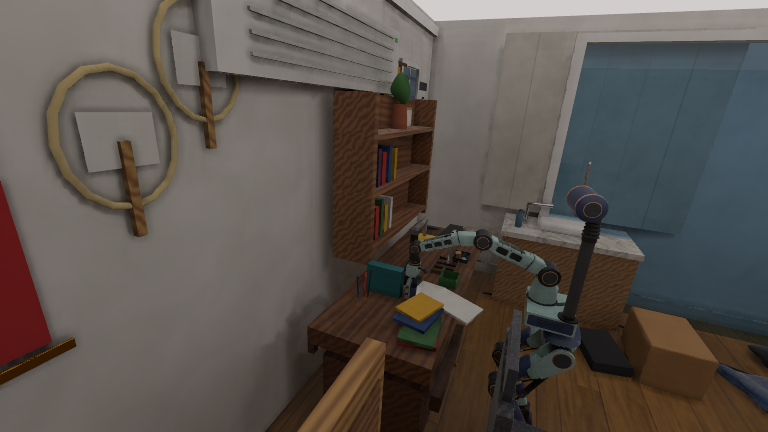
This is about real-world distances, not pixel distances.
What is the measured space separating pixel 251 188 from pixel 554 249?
8.778 ft

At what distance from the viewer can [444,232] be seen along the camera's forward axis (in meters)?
2.988

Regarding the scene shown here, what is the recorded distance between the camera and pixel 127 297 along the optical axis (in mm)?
1082

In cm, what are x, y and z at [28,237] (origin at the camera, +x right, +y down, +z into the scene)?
(-89.6, 5.4, 83.4)

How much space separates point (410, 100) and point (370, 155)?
44.51 inches

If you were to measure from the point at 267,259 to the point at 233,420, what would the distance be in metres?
0.821

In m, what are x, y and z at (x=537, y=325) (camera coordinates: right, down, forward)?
(0.739, 0.528, 1.595)

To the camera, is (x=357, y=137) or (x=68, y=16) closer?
(x=68, y=16)

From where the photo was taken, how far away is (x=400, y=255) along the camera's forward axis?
2.523 meters

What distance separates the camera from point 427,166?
9.489 ft

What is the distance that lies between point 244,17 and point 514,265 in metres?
2.934

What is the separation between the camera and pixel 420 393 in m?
1.502

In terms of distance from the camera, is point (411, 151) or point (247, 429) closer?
point (247, 429)

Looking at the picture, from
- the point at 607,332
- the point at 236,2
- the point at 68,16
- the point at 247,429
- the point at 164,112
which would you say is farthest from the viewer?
the point at 607,332

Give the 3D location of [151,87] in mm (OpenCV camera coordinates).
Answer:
(-712, -393, 1013)

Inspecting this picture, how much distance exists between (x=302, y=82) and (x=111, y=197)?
920 mm

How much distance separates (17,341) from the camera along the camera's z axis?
83.8cm

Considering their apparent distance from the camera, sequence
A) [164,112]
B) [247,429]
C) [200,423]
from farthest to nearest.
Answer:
[247,429] > [200,423] > [164,112]

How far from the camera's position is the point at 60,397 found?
958mm

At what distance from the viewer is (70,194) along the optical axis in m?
0.897

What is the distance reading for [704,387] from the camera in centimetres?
227.1

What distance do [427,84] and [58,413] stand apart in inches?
142.87

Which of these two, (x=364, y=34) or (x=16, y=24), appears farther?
(x=364, y=34)
